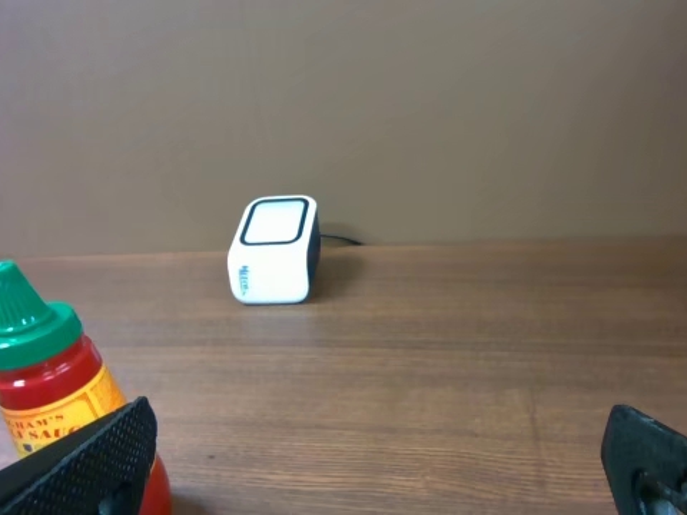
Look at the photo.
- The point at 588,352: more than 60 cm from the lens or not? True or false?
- false
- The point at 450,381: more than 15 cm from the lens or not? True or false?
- true
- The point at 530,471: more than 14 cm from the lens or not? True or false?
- true
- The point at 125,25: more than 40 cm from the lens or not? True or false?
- true
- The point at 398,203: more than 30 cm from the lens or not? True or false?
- true
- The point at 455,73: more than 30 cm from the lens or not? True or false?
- true
